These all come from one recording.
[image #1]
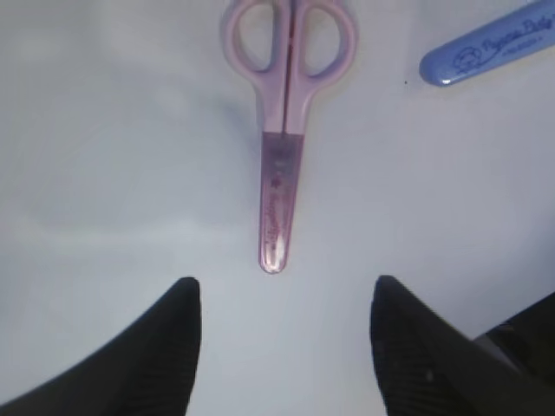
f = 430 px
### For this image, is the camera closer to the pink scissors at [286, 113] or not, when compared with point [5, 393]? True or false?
true

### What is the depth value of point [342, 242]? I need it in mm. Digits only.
209

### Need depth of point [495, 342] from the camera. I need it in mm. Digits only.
226

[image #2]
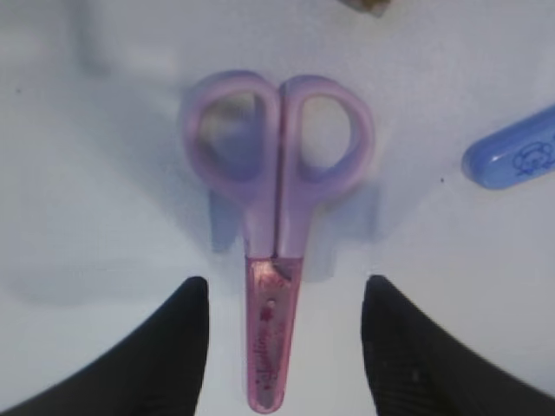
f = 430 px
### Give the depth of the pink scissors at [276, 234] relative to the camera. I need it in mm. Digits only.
133

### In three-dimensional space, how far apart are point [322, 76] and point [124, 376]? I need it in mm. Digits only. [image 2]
86

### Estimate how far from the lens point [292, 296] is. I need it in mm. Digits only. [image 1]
219

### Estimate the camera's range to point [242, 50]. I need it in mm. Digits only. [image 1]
179

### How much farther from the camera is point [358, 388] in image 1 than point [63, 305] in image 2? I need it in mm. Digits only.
95

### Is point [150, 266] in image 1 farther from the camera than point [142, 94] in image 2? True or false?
true

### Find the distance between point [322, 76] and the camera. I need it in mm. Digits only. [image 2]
117

